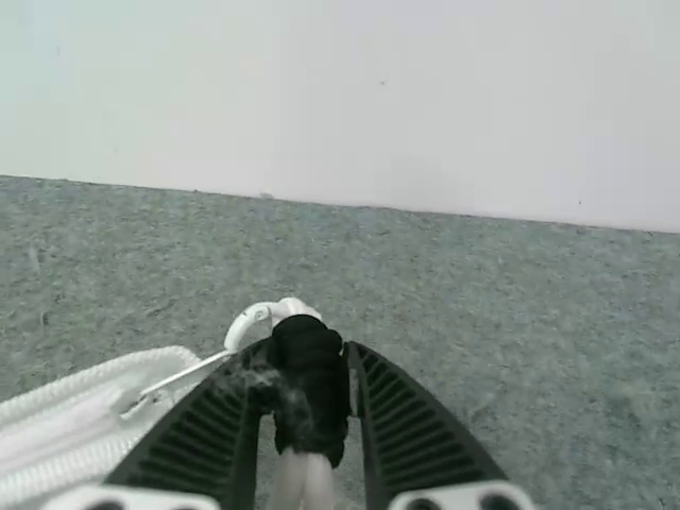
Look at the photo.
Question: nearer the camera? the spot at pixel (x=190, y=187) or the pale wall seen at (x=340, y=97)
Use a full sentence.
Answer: From the camera's viewpoint, the closer of the spot at pixel (x=190, y=187) and the pale wall seen at (x=340, y=97) is the pale wall seen at (x=340, y=97).

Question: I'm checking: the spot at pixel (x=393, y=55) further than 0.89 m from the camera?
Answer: No

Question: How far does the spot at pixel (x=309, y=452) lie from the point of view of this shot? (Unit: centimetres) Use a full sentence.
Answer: Measured from the camera, the spot at pixel (x=309, y=452) is 11.2 cm away.

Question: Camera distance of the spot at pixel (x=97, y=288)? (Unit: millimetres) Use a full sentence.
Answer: The spot at pixel (x=97, y=288) sits 364 mm from the camera.

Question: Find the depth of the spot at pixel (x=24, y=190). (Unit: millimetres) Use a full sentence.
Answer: The camera sees the spot at pixel (x=24, y=190) at a depth of 455 mm.

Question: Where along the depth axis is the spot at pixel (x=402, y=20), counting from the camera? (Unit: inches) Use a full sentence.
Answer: The spot at pixel (x=402, y=20) lies at roughly 14.3 in from the camera.

